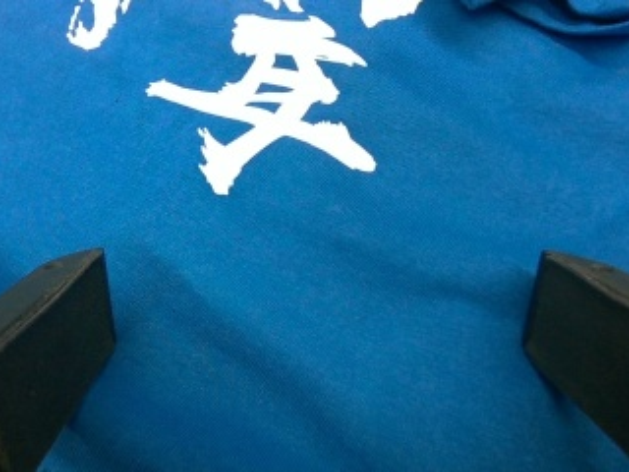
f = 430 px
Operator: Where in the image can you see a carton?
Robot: I don't see a carton.
Operator: The white character near (x=266, y=109) is how far from the camera?
Robot: ~4.7 inches
Operator: Find the depth of pixel (x=331, y=386).
Robot: ~3.6 inches
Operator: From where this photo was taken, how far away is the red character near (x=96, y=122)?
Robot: I can't find the red character in this picture.
